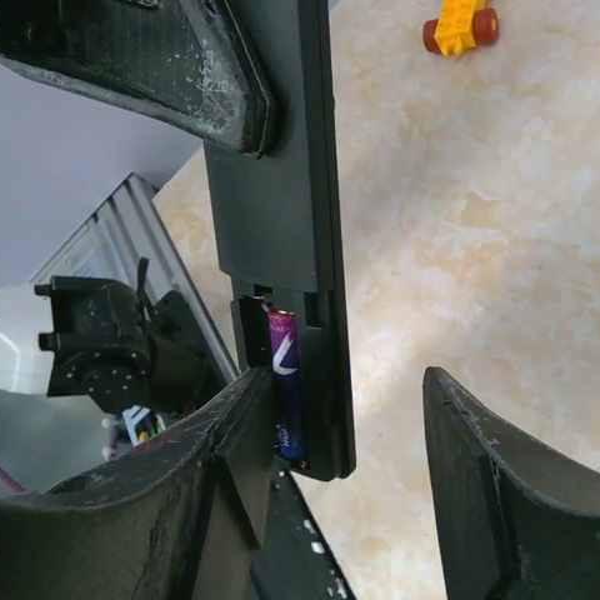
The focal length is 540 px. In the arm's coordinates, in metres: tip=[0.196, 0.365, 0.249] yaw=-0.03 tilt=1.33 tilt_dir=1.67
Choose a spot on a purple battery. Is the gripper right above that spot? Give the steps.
Purple battery: at (285, 388)
Spot straight below the gripper: (347, 378)
Offset right in the image ≈ -0.011 m
Offset up in the image ≈ -0.005 m
Image right, in the arm's axes = (cos(yaw), sin(yaw)) = (cos(-0.03), sin(-0.03)) = (1.000, -0.030)
Image up, in the arm's axes = (-sin(yaw), cos(yaw)) = (0.030, 1.000)
Move = offset right × image right + offset up × image up = -0.011 × (1.000, -0.030) + (-0.005) × (0.030, 1.000) = (-0.011, -0.005) m
New position = tip + move = (0.196, 0.365) + (-0.011, -0.005) = (0.185, 0.360) m
Distance to move = √((-0.011)² + (-0.005)²) = 0.012 m
Lined up (within 0.02 m)? 0.012 < 0.02, so yes
